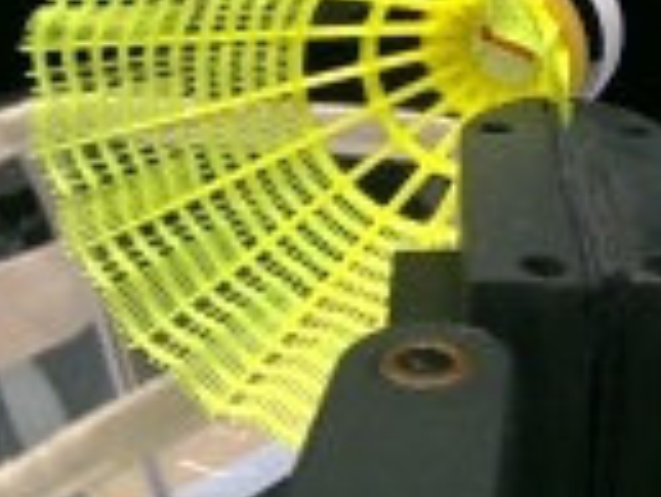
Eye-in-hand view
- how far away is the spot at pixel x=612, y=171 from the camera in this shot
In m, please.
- It's about 0.103 meters away.
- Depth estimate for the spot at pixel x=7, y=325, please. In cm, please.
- About 28.1 centimeters from the camera.
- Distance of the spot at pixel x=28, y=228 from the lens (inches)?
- Its depth is about 11.0 inches.
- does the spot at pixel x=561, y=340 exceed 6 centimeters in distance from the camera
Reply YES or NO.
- YES
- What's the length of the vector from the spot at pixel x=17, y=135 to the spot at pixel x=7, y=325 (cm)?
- Straight line: 4.9 centimeters.
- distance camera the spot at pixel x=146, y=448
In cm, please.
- Close to 18.3 centimeters.
